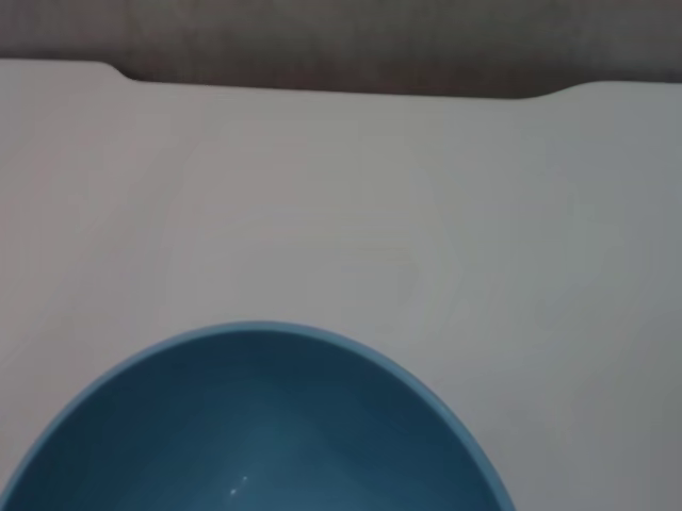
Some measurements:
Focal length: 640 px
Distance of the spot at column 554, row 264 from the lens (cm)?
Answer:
35.2 cm
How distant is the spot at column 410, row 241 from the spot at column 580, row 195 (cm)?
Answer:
10.4 cm
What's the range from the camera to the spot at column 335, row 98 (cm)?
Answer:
47.2 cm
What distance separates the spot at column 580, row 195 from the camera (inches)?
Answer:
15.0 in
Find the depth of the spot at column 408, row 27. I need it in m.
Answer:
0.465 m
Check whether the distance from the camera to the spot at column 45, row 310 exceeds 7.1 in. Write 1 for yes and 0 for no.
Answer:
1
